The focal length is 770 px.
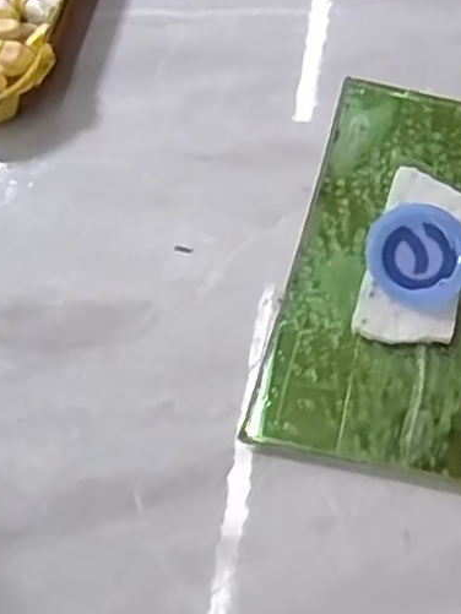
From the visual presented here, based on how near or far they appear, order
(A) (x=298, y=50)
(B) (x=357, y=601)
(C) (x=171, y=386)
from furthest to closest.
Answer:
(A) (x=298, y=50), (C) (x=171, y=386), (B) (x=357, y=601)

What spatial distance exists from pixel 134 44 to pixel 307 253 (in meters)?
0.091

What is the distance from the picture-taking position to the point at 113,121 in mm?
232

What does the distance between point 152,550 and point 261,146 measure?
0.109 metres

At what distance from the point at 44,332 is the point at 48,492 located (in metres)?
0.040

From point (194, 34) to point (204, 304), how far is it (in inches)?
3.52

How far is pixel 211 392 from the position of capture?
203 mm

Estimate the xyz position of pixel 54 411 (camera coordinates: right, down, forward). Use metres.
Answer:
(-0.043, 0.025, 0.209)

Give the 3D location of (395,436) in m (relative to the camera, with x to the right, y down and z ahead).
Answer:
(0.040, 0.031, 0.189)

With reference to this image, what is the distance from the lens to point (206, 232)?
0.712 feet

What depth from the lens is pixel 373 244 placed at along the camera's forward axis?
0.198 meters

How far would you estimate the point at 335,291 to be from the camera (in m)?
0.201

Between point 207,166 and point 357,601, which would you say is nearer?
point 357,601

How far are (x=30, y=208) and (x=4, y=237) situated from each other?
0.010 meters

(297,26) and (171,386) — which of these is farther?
(297,26)

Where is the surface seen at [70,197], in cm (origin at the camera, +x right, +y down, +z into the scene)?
(-4.5, -3.2, 22.6)

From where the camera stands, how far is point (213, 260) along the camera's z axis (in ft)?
0.703

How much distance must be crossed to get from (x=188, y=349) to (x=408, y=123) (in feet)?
0.286

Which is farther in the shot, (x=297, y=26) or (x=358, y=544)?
(x=297, y=26)

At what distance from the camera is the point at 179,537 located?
7.67 inches

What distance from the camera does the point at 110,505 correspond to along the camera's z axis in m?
0.199

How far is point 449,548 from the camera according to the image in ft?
0.600

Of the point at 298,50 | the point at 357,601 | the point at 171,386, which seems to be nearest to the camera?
the point at 357,601
